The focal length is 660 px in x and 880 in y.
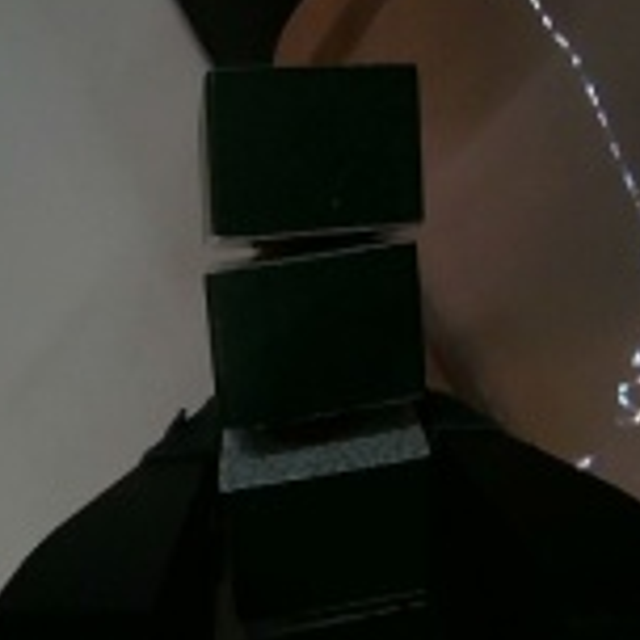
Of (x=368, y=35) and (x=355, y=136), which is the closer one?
(x=355, y=136)

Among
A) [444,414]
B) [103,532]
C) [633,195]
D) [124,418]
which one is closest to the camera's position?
[103,532]

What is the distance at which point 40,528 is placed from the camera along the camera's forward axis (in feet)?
0.89

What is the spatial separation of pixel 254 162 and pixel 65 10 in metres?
0.20

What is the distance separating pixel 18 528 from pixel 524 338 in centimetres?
21.3

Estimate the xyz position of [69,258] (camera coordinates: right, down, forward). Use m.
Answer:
(-0.102, -0.019, 0.263)

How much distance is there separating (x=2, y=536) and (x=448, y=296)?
0.667ft

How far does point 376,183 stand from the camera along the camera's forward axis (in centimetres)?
10.4

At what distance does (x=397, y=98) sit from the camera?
10.4 cm

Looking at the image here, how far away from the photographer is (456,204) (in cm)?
22.4

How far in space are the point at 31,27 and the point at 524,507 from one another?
0.817 feet

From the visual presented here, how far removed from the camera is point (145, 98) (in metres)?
0.25

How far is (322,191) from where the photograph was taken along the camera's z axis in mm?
103

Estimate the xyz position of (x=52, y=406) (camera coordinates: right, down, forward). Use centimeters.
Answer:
(-11.1, 2.7, 26.7)

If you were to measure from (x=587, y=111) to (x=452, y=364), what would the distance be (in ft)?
0.24

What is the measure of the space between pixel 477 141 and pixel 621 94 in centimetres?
4.4

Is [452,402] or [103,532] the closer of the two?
[103,532]

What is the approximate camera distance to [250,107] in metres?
0.10

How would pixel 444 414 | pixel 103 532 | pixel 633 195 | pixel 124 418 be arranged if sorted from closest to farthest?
pixel 103 532 < pixel 444 414 < pixel 633 195 < pixel 124 418

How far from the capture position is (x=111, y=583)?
0.254ft

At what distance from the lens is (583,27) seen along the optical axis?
21.2 cm

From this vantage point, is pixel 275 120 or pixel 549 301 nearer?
pixel 275 120

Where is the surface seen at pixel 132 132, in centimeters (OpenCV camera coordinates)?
(-7.3, -5.4, 25.3)
